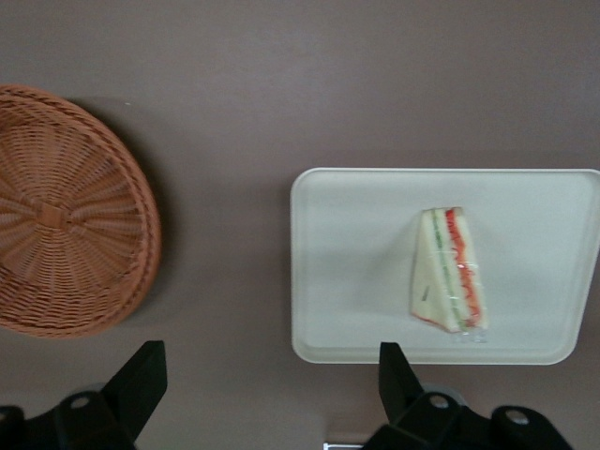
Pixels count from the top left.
Prompt: How far back from the lens is the basket (m)? Digits only.
Response: 0.443

Prompt: Depth reading at the sandwich (m)? Digits only.
Response: 0.391

Prompt: For the log: distance between pixel (157, 193) and pixel (17, 422) (m)? Digits only.
Response: 0.373

Prompt: How far into the scene is the tray at pixel (348, 273), counting from the camera (m)? Digits only.
Response: 0.468

Prompt: Under 0.2 m from the camera, pixel (318, 285)? Write 1 for yes and 0 for no.
Response: 0

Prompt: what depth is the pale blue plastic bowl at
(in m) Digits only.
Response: Not in view

